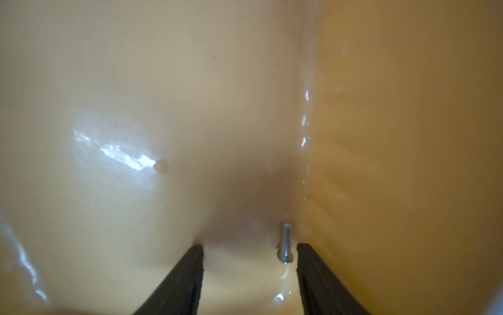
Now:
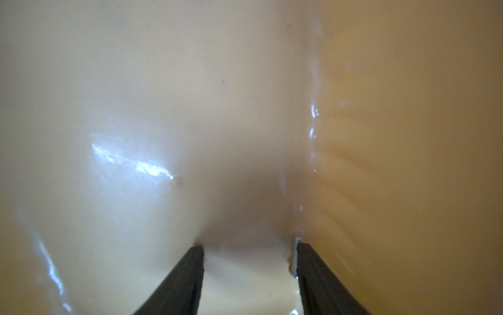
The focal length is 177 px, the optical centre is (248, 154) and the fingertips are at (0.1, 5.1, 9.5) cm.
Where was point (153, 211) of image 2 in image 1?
[135, 196]
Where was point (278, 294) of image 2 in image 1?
[264, 279]
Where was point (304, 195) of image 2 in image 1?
[294, 182]
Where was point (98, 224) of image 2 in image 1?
[73, 208]
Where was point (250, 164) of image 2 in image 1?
[239, 150]
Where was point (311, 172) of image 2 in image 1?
[302, 160]
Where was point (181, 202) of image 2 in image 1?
[166, 187]
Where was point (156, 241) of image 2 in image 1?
[139, 228]
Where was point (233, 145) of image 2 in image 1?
[221, 130]
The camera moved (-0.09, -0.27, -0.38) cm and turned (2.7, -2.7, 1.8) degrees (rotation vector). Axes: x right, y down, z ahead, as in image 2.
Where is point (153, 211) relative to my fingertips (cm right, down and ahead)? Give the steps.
Same point in image 1: (135, 196)
Lens distortion: small
Corrected for the turn = (135, 196) rotated by (-2.7, 2.7, -1.8) degrees = (147, 207)
Parallax in x = 147 - 153 = -6 px, too small to triangulate
Estimated depth ≈ 8.5 cm
Right of the camera ≈ -4.6 cm
Down from the camera ≈ 2.5 cm
From the fingertips = (right, down, depth) - fingertips = (-4.6, 2.5, 8.5) - (0.1, 5.1, 9.5) = (-4.7, -2.6, -1.0) cm
Between the fingers? no
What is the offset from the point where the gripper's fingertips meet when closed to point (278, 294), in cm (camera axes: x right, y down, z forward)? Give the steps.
Same point in image 1: (264, 279)
Lens distortion: small
Corrected for the turn = (264, 279) rotated by (-2.7, 2.7, -1.8) degrees = (277, 292)
Parallax in y = 292 - 294 = -2 px, too small to triangulate
Estimated depth ≈ 11.1 cm
Right of the camera ≈ 1.9 cm
Down from the camera ≈ 8.2 cm
From the fingertips = (right, down, depth) - fingertips = (1.9, 8.2, 11.1) - (0.1, 5.1, 9.5) = (1.8, 3.1, 1.6) cm
Between the fingers? no
